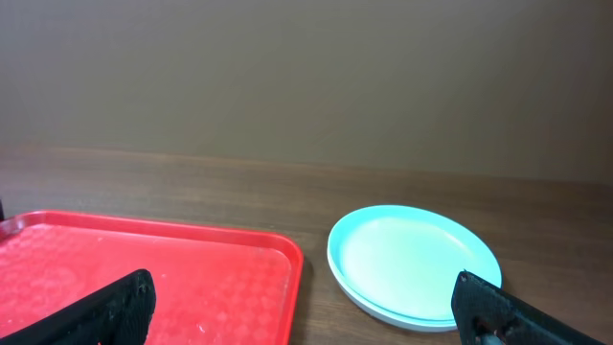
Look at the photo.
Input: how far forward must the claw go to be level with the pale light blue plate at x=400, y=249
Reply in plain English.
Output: Along where the gripper points, the separation between its tips and the pale light blue plate at x=400, y=249 is 9.4 in.
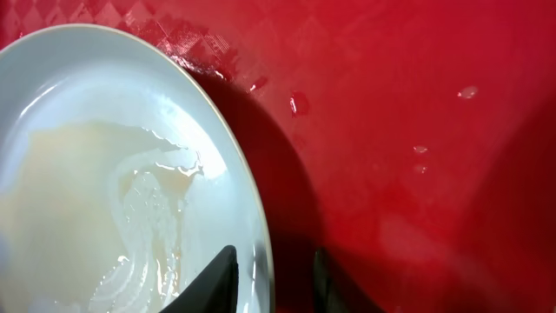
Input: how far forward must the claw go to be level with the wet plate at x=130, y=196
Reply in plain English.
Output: Along where the gripper points, the separation between its tips and the wet plate at x=130, y=196 is 1.2 in.
